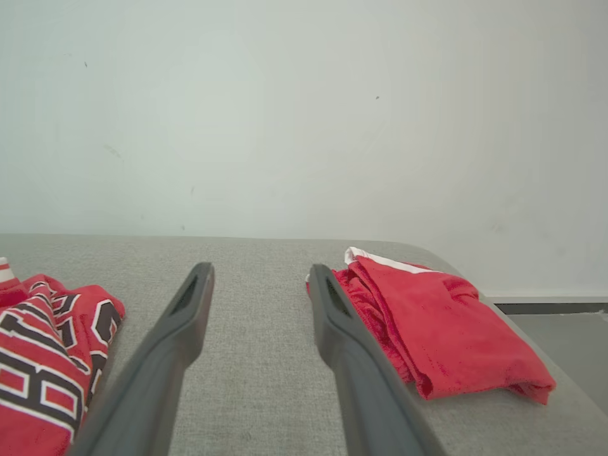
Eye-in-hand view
Prompt: Which is nearer to the camera, would you say: the surface at column 341, row 215 or the surface at column 523, row 265?
[A] the surface at column 341, row 215
[B] the surface at column 523, row 265
Response: [A] the surface at column 341, row 215

Prompt: Which is nearer to the camera, would you say: the surface at column 472, row 246 or the surface at column 67, row 28?
[A] the surface at column 472, row 246
[B] the surface at column 67, row 28
Response: [B] the surface at column 67, row 28

Prompt: Which is nearer to the camera, would you say: the surface at column 542, row 218 or the surface at column 34, row 114?
[A] the surface at column 34, row 114
[B] the surface at column 542, row 218
Response: [A] the surface at column 34, row 114

Prompt: camera to the surface at column 97, row 33 distance pls
[A] 518 mm
[B] 283 mm
Response: [A] 518 mm

